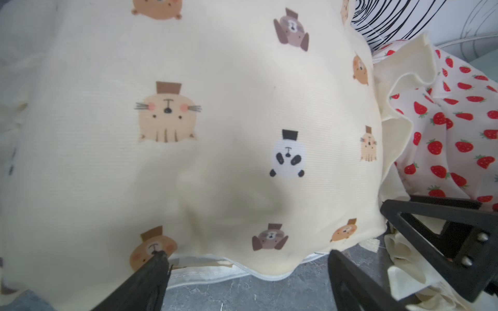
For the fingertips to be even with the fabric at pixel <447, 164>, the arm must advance 13.0 centimeters.
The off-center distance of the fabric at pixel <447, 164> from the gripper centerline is 25.2 centimeters right.
